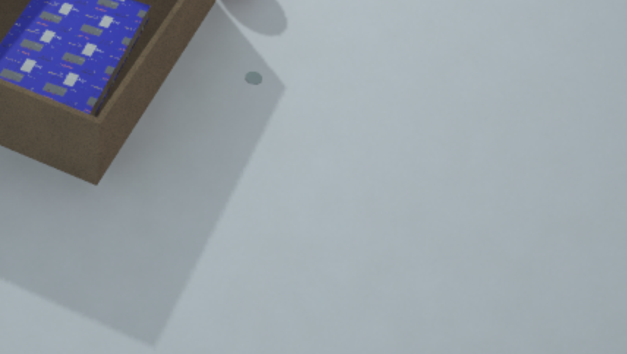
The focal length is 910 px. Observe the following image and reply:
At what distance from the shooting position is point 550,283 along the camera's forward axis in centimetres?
118.1

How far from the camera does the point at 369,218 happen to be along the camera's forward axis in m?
1.182

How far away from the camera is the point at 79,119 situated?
3.390 ft

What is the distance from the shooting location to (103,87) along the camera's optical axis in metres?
1.182

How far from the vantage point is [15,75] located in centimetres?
116.3

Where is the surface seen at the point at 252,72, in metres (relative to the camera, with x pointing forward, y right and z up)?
(1.295, -0.086, 0.150)

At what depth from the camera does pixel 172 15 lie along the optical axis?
116.3 cm

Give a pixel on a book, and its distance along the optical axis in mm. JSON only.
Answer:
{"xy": [69, 43], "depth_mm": 1218}

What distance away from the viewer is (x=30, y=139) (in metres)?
1.095

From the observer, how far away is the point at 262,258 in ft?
3.642
